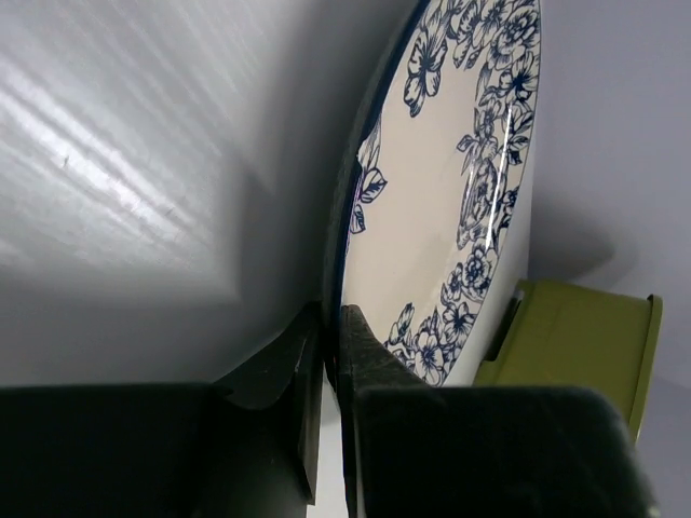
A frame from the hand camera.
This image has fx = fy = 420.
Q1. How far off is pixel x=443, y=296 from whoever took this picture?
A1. Around 24.5 centimeters.

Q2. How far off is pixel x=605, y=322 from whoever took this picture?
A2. Around 50.3 centimeters.

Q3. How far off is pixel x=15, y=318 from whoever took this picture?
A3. Around 6.8 centimeters.

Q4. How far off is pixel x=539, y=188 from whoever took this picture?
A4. Around 52.1 centimeters.

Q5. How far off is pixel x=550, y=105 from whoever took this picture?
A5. Around 40.7 centimeters.

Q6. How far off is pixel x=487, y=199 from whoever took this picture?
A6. Around 25.1 centimeters.

